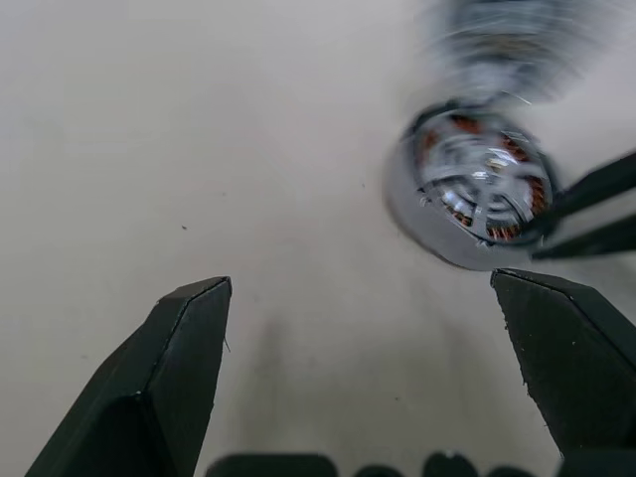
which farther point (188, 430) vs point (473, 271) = Point (473, 271).
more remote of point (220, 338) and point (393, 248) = Point (393, 248).
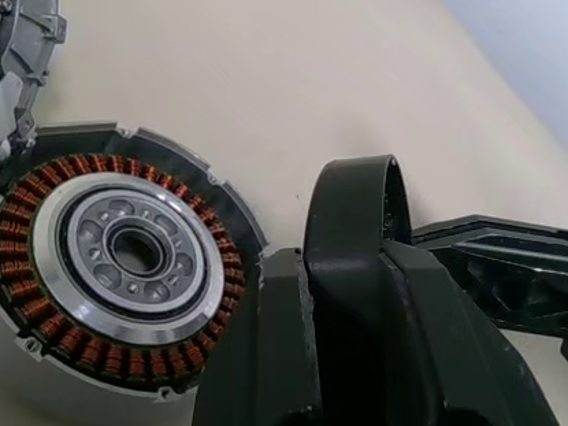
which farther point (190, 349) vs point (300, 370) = Point (190, 349).
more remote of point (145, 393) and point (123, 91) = Point (123, 91).
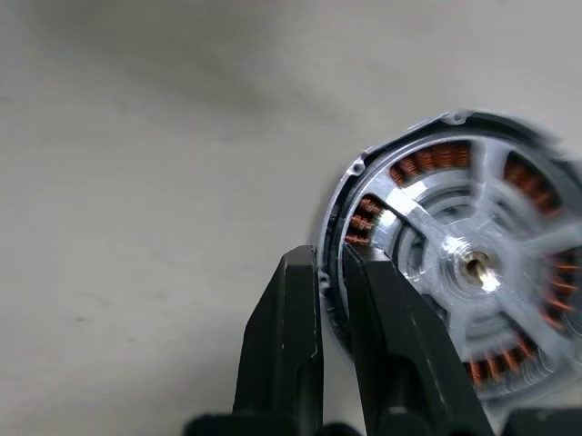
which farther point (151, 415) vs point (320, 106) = Point (320, 106).
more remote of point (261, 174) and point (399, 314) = Point (261, 174).
